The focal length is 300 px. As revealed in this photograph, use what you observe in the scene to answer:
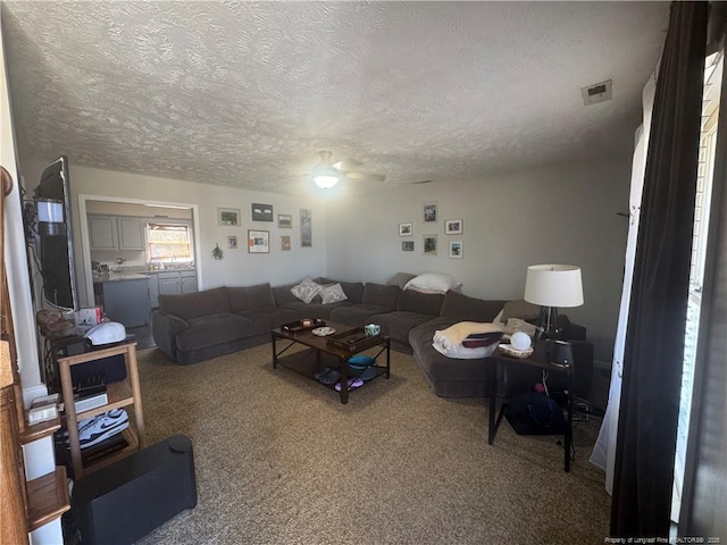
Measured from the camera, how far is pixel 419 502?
1.64 meters

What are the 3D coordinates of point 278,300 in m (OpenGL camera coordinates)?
(-1.42, -0.47, -4.99)

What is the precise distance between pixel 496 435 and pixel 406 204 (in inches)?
141

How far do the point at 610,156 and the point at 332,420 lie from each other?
379 centimetres

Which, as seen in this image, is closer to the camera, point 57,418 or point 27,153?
point 57,418

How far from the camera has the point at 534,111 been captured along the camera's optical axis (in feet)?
6.91

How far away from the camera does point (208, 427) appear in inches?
90.7

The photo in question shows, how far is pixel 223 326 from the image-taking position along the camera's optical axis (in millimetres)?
3732

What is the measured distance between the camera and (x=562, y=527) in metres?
1.50

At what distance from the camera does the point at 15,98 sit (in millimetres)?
1854

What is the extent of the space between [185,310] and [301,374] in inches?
81.4

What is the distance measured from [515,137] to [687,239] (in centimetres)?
199

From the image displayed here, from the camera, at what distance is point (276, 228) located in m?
5.46

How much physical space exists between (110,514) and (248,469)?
0.70 metres

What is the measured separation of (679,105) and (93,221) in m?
7.48

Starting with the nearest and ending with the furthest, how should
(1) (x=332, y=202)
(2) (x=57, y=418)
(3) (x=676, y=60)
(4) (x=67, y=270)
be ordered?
1. (3) (x=676, y=60)
2. (2) (x=57, y=418)
3. (4) (x=67, y=270)
4. (1) (x=332, y=202)

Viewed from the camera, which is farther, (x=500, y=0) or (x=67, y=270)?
(x=67, y=270)

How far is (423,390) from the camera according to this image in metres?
2.87

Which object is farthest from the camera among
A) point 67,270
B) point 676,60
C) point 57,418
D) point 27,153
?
point 27,153

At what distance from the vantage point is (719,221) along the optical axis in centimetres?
98

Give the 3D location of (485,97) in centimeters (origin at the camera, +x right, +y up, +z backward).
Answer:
(77, 111, -189)

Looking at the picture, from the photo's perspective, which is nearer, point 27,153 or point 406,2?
point 406,2

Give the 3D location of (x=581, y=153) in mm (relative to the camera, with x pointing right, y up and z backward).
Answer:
(2246, 1226, -3076)
